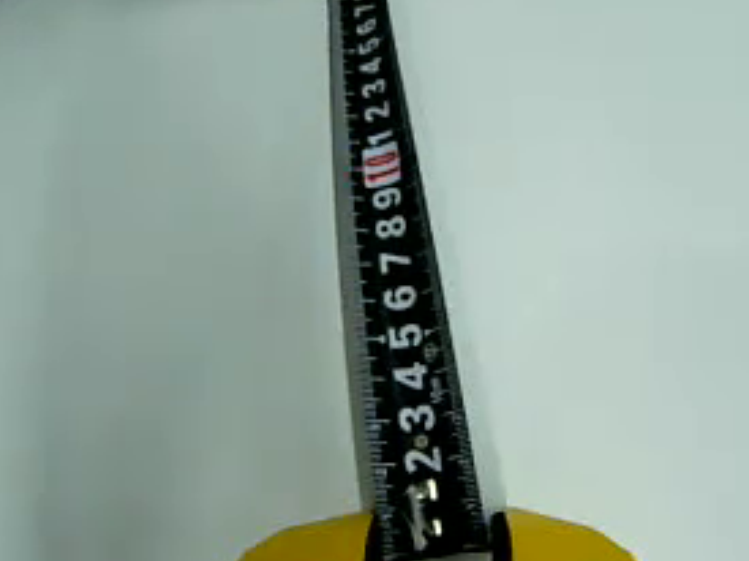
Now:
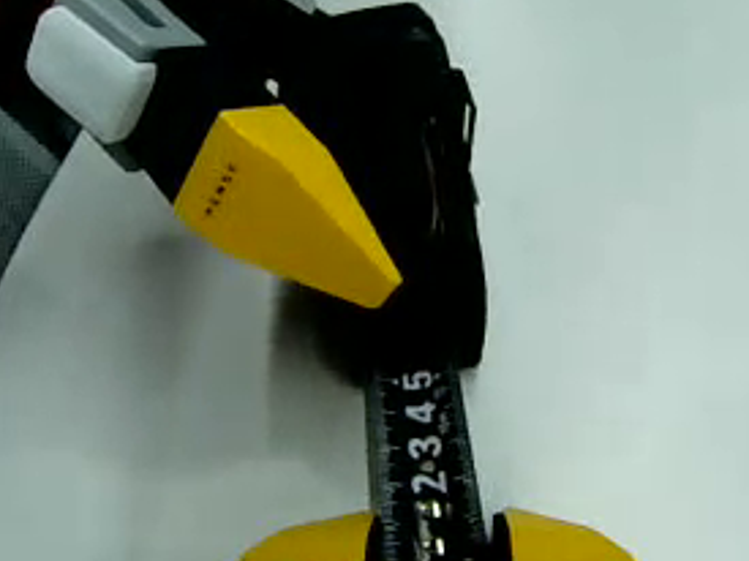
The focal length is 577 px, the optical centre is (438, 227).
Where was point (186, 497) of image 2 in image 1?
out of view
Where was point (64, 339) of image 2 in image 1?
out of view
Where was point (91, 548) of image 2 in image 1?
[109, 33]
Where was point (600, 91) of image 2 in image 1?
out of view
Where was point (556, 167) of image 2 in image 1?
out of view
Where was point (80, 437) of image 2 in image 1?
out of view
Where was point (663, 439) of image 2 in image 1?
out of view
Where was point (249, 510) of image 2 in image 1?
out of view
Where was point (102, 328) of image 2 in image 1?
out of view
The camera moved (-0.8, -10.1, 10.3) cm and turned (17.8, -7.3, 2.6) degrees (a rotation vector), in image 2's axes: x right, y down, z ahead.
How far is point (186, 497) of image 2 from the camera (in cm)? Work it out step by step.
Same point in image 1: out of view, so can't triangulate
Estimated depth ≈ 14.0 cm
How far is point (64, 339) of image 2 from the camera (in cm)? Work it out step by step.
Same point in image 1: out of view, so can't triangulate
Estimated depth ≈ 18.5 cm
